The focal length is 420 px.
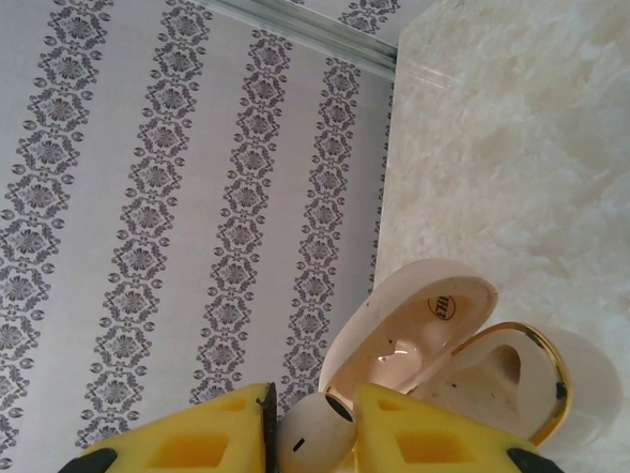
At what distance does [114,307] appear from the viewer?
0.56 meters

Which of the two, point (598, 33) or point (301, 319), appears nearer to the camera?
point (598, 33)

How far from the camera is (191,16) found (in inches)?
25.57

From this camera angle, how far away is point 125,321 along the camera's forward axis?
22.33 inches

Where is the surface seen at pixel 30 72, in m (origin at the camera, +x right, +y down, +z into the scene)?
(-0.376, -0.217, 0.552)

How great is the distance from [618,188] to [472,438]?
355mm

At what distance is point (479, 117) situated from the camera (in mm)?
503

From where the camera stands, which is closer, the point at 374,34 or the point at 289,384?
the point at 289,384

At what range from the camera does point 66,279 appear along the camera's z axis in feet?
1.78

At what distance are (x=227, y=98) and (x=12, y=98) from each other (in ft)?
0.93

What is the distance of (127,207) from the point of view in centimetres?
58.4

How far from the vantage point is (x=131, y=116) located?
59.8 cm

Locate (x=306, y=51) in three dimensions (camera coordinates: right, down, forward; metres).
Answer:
(-0.015, -0.316, 0.724)

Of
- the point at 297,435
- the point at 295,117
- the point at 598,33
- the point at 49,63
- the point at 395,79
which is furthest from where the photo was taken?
the point at 395,79

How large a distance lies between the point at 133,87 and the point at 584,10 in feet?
1.82

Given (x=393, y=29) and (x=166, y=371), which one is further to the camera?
(x=393, y=29)

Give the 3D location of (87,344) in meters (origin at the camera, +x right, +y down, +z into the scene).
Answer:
(-0.300, 0.142, 0.545)

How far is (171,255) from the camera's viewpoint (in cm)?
60.1

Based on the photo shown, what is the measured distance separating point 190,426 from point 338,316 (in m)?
0.64

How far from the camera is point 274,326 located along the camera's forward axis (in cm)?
65.1

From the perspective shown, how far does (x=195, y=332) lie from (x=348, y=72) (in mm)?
512

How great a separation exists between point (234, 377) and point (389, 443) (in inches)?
23.48

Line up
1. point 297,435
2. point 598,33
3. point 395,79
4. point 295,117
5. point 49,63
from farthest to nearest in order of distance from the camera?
point 395,79
point 295,117
point 49,63
point 598,33
point 297,435
